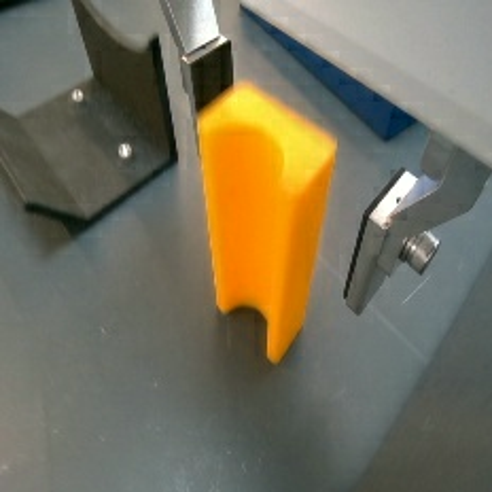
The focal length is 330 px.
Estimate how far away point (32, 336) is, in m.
0.192
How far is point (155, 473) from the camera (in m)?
0.162
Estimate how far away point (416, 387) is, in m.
0.187
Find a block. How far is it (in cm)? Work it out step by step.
Position in the image: (266, 168)
Endpoints: (207, 212), (318, 233)
Apparent size = √((318 − 207)² + (233 − 212)²) = 113 px
True size ≈ 5.0 cm
Distance = focal length × true size / apparent size = 330 × 5.0 / 113 = 14.6 cm
